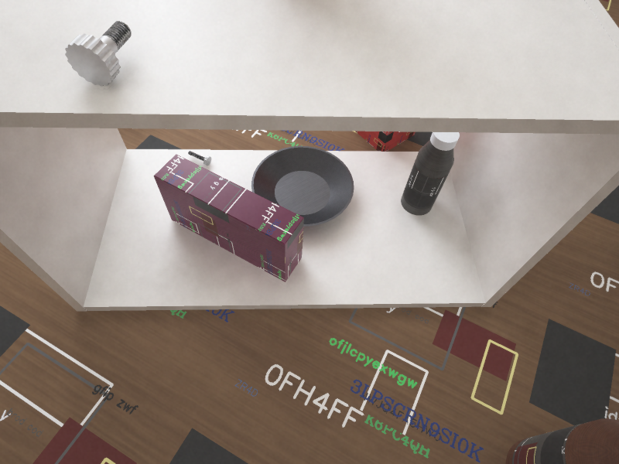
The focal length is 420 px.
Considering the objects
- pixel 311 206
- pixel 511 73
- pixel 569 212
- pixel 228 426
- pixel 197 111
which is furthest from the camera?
pixel 311 206

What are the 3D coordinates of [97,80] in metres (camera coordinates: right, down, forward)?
(-0.132, -0.094, 0.262)

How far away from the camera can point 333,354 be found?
491 millimetres

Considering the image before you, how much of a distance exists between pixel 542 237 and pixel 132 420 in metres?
0.45

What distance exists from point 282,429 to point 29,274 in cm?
36.8

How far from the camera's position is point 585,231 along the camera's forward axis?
60.1 centimetres

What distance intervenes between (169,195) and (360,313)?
27.4 centimetres

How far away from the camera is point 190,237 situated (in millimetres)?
554

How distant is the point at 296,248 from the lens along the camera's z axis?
1.637 feet

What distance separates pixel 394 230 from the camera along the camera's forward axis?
573 mm

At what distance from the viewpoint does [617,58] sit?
1.005ft

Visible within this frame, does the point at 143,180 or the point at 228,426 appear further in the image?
the point at 143,180

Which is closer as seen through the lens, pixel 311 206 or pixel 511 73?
pixel 511 73

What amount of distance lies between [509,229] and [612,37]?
20.5cm

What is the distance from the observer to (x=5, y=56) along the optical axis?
10.93 inches

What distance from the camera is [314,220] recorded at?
21.88 inches

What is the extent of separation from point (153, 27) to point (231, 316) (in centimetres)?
32.5

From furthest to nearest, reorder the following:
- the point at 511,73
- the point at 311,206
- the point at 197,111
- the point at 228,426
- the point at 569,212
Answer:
1. the point at 311,206
2. the point at 228,426
3. the point at 569,212
4. the point at 511,73
5. the point at 197,111

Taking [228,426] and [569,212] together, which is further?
[228,426]

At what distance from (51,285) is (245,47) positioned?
1.083ft

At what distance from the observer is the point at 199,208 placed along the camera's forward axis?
491mm

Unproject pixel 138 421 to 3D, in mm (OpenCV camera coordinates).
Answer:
(-180, 199, 444)

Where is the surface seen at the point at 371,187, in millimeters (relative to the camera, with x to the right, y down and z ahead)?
(90, -64, 612)
